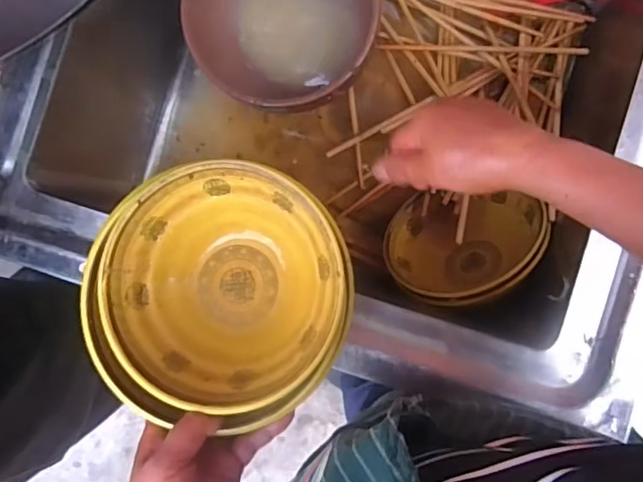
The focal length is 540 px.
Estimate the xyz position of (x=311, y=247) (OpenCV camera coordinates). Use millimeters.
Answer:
(-7, 4, 402)

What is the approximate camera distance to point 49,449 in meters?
0.642

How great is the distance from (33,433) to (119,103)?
1.231 ft

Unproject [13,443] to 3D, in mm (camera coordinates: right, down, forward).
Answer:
(-307, 201, 572)

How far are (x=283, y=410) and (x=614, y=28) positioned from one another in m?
0.544

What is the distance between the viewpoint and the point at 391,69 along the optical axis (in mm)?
693

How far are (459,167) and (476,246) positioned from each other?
0.320 meters

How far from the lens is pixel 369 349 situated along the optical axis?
46.8cm

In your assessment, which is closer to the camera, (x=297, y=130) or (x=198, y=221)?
(x=198, y=221)

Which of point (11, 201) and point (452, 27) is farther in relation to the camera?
point (452, 27)

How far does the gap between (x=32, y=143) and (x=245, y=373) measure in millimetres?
300

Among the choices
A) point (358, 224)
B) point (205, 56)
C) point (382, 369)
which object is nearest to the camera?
point (382, 369)

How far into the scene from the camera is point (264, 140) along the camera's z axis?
71.7 cm

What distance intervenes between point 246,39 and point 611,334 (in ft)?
1.727

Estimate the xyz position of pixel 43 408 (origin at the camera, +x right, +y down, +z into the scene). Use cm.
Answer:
(-29.6, 17.8, 60.9)

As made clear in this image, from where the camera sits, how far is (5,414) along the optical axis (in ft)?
1.830

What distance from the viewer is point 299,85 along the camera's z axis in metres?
0.679

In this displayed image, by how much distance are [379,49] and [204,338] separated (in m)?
0.442

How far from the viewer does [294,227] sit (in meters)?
0.408

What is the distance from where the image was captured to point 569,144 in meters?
0.321

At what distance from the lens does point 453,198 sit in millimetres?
646

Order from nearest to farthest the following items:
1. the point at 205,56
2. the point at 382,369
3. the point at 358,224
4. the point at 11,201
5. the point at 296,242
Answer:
the point at 296,242 < the point at 382,369 < the point at 11,201 < the point at 205,56 < the point at 358,224

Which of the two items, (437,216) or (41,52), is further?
(437,216)
